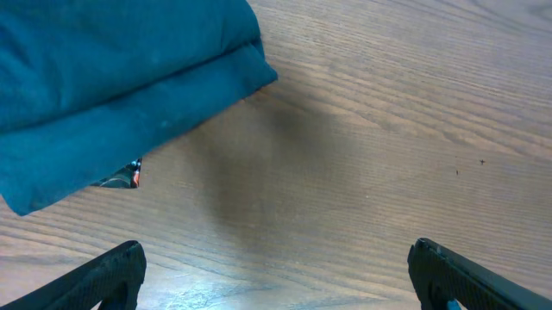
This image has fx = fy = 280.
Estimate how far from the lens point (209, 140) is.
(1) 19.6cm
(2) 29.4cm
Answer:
2
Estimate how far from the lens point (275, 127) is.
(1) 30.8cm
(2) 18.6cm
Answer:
1
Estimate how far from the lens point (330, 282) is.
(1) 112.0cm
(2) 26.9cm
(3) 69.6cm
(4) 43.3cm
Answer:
2
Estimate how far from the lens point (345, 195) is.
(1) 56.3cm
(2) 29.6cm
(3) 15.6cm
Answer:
2
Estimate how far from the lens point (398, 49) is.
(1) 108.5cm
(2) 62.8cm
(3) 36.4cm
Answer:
3
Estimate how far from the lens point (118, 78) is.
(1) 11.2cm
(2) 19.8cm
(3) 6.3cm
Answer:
2
